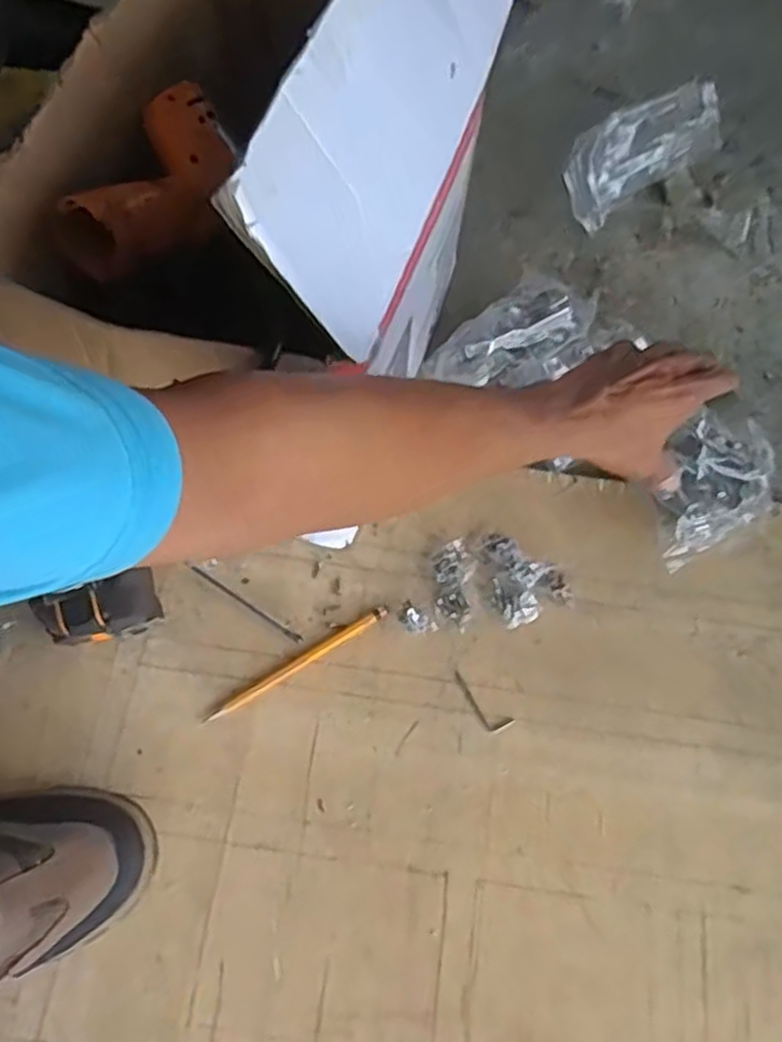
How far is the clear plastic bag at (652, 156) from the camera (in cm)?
70.9
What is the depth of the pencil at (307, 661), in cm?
54.7
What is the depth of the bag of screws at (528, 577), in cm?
57.6
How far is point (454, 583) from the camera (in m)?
0.571
